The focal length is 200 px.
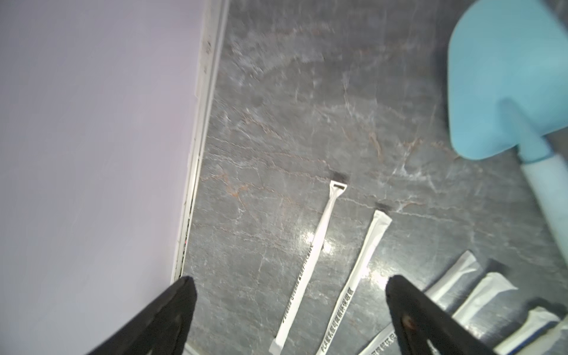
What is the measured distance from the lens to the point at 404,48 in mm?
152

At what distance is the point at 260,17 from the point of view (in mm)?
189

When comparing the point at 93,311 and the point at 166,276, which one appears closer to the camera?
the point at 93,311

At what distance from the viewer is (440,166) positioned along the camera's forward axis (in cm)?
15.8

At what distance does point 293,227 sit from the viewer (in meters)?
0.219

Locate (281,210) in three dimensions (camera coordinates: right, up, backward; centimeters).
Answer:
(-0.6, -3.6, -22.1)

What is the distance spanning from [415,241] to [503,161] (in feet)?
0.272

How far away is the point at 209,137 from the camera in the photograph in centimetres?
23.9

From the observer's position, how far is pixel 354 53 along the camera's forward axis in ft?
0.543

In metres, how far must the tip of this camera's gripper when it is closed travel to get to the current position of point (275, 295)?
0.178

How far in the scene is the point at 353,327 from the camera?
0.215m

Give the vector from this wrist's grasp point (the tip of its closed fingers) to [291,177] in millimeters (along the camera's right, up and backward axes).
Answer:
(6, 48, -113)

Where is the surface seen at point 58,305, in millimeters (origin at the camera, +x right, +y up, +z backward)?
(-271, -144, -236)

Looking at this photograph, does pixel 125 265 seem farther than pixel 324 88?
Yes

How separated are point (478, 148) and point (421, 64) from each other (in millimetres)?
69

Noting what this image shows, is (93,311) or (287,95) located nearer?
(287,95)

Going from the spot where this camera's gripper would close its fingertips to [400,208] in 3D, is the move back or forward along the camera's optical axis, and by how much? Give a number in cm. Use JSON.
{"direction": "forward", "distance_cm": 7.9}

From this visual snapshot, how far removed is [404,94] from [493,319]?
0.615 ft

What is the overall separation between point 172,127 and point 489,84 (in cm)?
31.4

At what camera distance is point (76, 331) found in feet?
0.888

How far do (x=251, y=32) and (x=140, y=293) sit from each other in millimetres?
416

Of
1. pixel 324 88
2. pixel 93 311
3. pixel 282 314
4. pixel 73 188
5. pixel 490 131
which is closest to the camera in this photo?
pixel 490 131

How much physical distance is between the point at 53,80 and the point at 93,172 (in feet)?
0.287

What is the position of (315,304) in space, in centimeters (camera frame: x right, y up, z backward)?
(3.3, -13.8, -22.8)

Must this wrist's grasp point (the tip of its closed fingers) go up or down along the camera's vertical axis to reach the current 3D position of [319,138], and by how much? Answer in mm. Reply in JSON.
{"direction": "up", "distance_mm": 84}

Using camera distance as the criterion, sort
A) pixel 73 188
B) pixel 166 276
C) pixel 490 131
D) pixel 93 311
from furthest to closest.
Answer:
pixel 166 276 > pixel 93 311 > pixel 73 188 > pixel 490 131

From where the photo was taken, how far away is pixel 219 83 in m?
0.219
